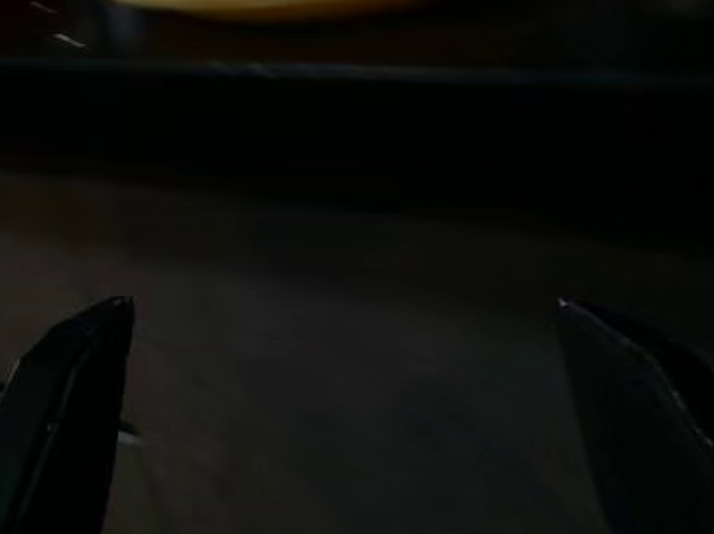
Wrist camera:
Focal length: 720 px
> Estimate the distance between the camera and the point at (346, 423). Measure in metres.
0.359
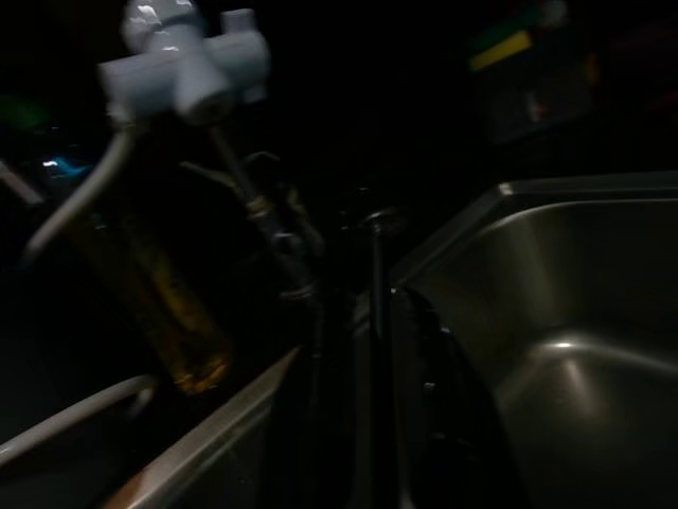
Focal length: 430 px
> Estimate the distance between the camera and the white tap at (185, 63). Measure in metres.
0.211
